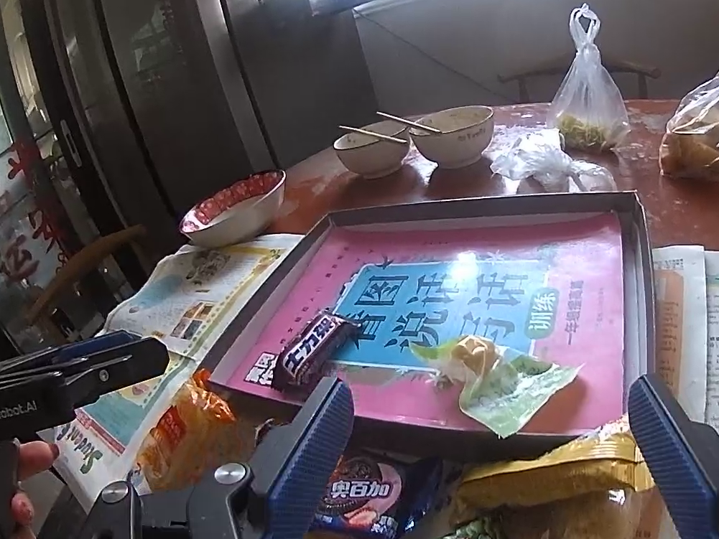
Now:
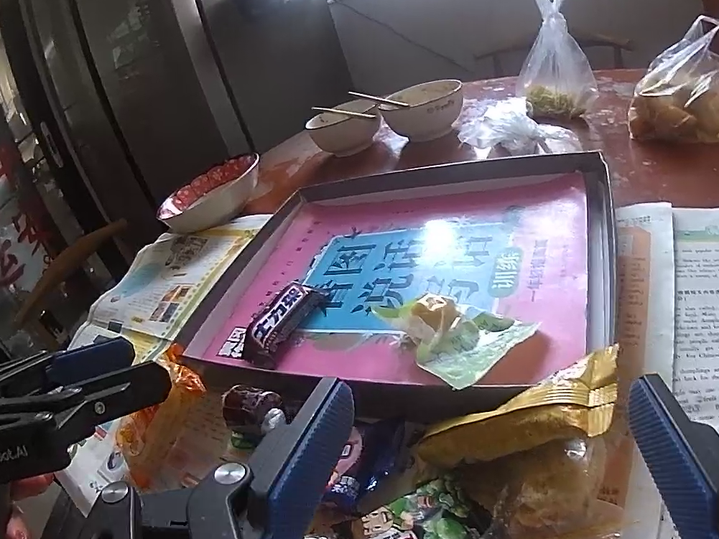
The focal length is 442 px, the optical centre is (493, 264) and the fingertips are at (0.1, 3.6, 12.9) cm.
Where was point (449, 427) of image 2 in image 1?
[492, 473]
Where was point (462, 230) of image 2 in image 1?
[496, 266]
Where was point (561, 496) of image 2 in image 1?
out of view
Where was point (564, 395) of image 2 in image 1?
[611, 450]
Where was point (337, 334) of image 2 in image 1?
[370, 368]
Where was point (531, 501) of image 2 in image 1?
out of view
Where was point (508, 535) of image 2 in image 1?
out of view
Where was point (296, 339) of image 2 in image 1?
[328, 371]
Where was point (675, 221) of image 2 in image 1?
[707, 265]
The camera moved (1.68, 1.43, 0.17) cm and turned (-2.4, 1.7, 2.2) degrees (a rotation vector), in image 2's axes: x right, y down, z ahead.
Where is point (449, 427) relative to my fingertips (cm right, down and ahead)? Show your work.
Same point in image 1: (492, 473)
Lens distortion: too large to triangulate
Depth ~ 18.0 cm
Right of the camera ~ -1.9 cm
Down from the camera ~ 7.0 cm
Offset = (right, down, depth) - fingertips = (-1.9, 7.0, 18.0) - (0.1, 3.6, 12.9) = (-2.0, 3.4, 5.1) cm
Between the fingers? no
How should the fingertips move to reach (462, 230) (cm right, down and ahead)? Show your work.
Same point in image 1: (496, 266)
Lens distortion: small
With the camera's turn undone = (496, 266) rotated by (2.4, -1.7, -2.2) degrees = (483, 248)
Disparity in x = 483 - 462 = 21 px
Pixels from centre = 483 - 493 = -10 px
Depth = (focal length * move right - pixels from centre * move ahead) / disparity = (442 * 1.68 - (-10) * 0.17) / 21 = (742.56 - (-1.7)) / 21 = 744.26 / 21 = 35.4 cm
Right of the camera = (x - centre x) * depth / focal length = (462 - 493) * 35.4 / 442 = -2.5 cm
Down from the camera = (y - centre y) * depth / focal length = (230 - 264) * 35.4 / 442 = -2.7 cm
Offset = (right, down, depth) - fingertips = (-2.5, -2.7, 35.4) - (0.1, 3.6, 12.9) = (-2.6, -6.3, 22.5) cm
Between the fingers? no
